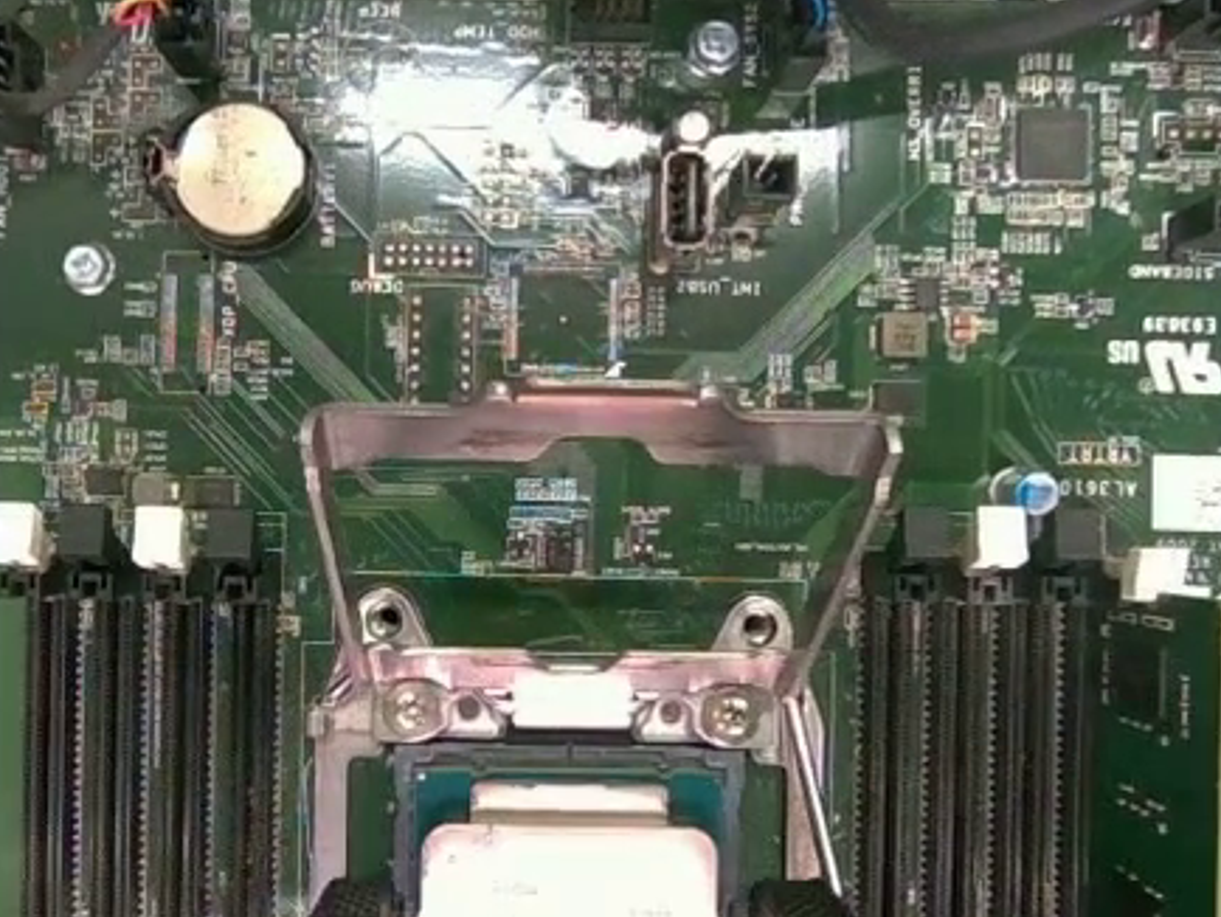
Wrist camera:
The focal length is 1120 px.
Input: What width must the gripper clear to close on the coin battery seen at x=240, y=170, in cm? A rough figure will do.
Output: 2cm.
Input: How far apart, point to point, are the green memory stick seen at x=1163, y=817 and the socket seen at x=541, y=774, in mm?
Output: 84mm.
